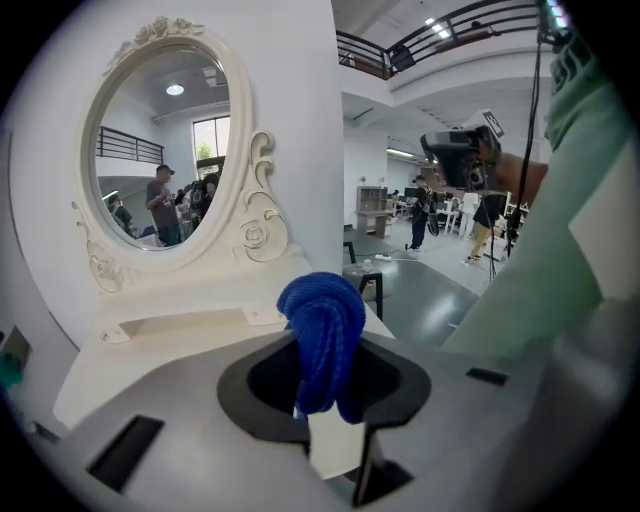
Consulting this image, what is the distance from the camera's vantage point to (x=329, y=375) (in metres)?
0.080

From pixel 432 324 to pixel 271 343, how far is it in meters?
1.601

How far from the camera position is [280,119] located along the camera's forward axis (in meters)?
0.301

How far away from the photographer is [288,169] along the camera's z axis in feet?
1.190

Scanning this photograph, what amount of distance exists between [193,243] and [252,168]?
8.87 inches

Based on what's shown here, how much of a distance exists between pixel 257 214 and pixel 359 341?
1.140 ft

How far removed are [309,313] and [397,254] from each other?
9.006 ft

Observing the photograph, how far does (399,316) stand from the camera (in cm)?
125.3

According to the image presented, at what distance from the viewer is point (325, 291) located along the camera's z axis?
91mm

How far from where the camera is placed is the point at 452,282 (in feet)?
5.485

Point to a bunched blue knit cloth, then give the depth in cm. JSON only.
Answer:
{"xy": [322, 336], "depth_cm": 8.4}

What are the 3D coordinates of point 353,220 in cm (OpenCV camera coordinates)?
(87.4, -90.7, 372.7)

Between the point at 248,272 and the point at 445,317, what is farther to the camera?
the point at 445,317

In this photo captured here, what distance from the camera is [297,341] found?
90 mm

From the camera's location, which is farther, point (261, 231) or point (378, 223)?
point (378, 223)

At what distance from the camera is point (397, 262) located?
2195 mm

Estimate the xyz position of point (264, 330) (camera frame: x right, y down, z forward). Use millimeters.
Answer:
(-126, 172, 316)

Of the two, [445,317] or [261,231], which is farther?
[445,317]
